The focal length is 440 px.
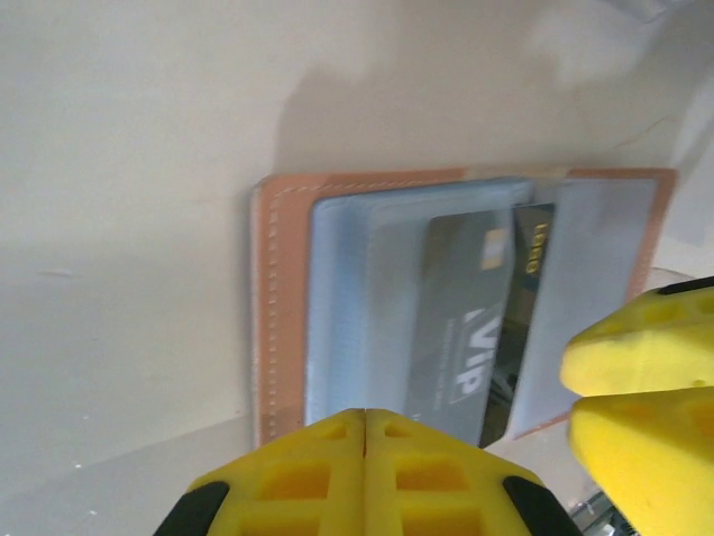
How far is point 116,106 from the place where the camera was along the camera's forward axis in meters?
0.07

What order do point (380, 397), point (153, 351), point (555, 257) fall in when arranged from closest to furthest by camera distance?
point (153, 351)
point (380, 397)
point (555, 257)

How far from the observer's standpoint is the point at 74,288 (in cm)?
7.6

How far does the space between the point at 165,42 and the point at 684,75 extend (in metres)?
0.19

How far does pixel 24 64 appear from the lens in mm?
63

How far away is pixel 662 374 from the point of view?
4.66 inches

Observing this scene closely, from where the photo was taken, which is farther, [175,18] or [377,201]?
[377,201]

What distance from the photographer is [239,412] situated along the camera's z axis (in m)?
0.10

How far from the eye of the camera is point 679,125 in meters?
0.18

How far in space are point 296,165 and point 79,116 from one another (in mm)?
39

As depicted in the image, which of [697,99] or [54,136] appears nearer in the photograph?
[54,136]

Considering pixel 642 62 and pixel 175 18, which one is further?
pixel 642 62

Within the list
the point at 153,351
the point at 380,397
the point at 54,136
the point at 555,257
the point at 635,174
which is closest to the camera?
the point at 54,136

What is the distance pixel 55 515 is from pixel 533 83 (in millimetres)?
155

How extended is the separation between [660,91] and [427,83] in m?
0.12

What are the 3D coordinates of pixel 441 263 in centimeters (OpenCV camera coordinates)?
(2.1, -0.1, 11.0)

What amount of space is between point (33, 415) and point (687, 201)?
267 mm

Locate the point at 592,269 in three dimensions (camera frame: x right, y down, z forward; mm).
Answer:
(84, 0, 156)

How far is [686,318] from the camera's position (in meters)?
0.12

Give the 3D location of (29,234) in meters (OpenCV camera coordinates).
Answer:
(-0.052, -0.005, 0.070)

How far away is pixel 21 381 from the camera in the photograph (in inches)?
3.01

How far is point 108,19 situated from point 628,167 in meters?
0.17

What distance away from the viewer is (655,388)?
0.12 meters
